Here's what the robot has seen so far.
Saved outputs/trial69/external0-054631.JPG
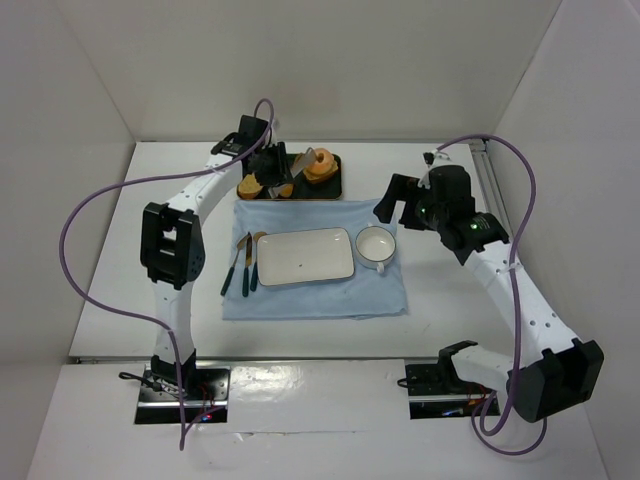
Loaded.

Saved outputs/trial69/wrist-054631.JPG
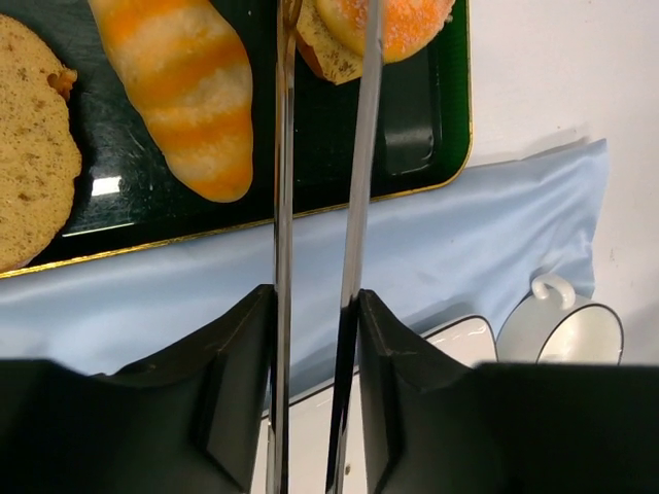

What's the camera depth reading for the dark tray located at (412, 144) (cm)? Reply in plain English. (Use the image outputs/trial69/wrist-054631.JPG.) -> Looks like 27.2cm.
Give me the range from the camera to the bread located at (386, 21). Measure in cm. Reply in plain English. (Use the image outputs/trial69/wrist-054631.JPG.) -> Looks like 19.0cm.
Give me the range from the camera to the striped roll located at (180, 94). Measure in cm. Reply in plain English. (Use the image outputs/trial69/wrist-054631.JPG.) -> 18.4cm, roughly.
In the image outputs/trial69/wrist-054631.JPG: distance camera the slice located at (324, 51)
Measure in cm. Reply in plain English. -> That's 21.4cm.
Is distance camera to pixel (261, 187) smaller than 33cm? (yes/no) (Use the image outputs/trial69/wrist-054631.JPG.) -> yes
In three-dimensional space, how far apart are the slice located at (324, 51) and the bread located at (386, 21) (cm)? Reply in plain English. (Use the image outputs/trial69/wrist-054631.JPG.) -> That's roughly 3.8cm.
